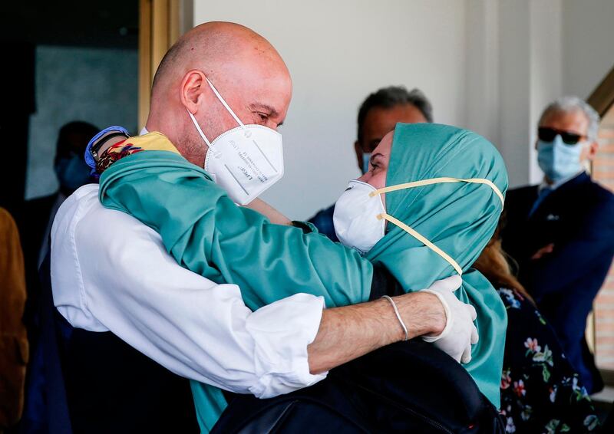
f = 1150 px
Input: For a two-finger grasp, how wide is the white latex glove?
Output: Roughly 0.08 m.
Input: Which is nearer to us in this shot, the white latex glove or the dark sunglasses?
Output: The white latex glove is nearer.
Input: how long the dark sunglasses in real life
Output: Maybe 0.12 m.
